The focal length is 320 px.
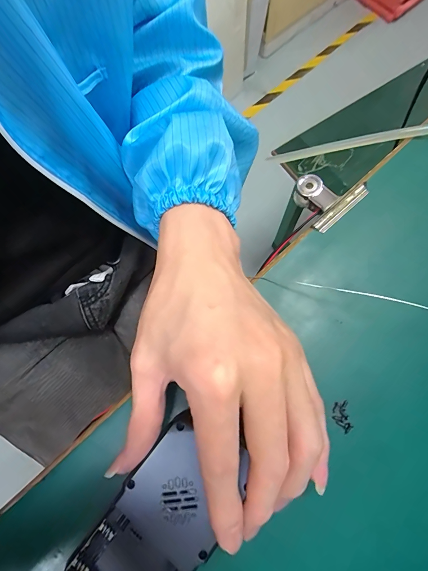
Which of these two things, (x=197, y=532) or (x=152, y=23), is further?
(x=152, y=23)

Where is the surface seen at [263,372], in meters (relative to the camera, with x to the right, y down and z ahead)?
(0.023, 0.041, 0.150)

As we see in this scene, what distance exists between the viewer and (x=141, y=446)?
17.7 centimetres

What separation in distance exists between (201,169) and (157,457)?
175 millimetres

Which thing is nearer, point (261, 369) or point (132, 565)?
point (261, 369)

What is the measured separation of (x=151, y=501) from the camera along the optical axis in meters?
0.171

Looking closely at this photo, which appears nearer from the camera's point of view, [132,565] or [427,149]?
[132,565]

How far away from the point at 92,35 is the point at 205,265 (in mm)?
174

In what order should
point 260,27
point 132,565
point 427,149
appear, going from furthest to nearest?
point 260,27, point 427,149, point 132,565

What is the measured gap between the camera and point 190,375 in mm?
143

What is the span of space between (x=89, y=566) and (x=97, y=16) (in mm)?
321

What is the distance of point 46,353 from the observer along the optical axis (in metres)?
0.360

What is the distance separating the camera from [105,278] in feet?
1.171

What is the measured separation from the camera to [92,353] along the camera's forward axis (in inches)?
14.66

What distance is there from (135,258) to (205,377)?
24.1 cm

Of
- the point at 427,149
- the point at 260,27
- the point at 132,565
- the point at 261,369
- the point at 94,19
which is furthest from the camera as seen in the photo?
the point at 260,27

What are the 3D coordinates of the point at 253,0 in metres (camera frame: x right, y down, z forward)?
(0.132, -0.943, 1.065)

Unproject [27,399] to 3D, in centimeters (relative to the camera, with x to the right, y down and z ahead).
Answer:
(-19.3, 11.8, 33.4)

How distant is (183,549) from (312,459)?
81mm

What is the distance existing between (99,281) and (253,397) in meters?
0.257

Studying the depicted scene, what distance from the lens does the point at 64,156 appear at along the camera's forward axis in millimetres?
246

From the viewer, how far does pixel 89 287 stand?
356 mm

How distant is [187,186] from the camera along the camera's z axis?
20.8 cm
